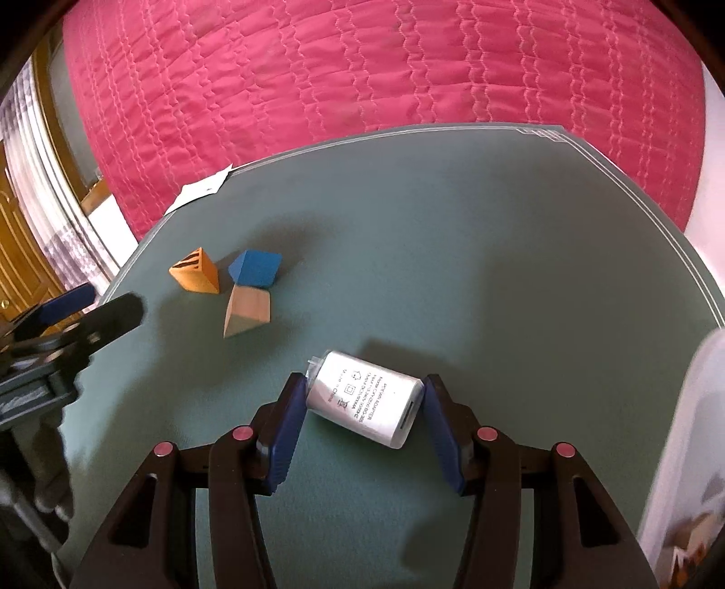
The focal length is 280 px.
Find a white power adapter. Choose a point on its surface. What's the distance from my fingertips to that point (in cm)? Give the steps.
Where the fingertips would meet: at (364, 383), depth ~ 12.9 cm
White power adapter: at (367, 403), depth ~ 10.1 cm
Ahead = object depth - fingertip depth = 10.1 - 12.9 = -2.8 cm
Right of the fingertips ~ 0.1 cm
Down from the fingertips ~ 0.0 cm
Straight-line distance = sqrt(ahead**2 + right**2 + down**2) = sqrt((-2.8)**2 + 0.1**2 + 0.0**2) = 2.8 cm
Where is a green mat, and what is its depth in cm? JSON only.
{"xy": [499, 249], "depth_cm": 17.4}
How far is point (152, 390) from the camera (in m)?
0.161
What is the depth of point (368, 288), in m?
0.177
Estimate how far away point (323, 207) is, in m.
0.262
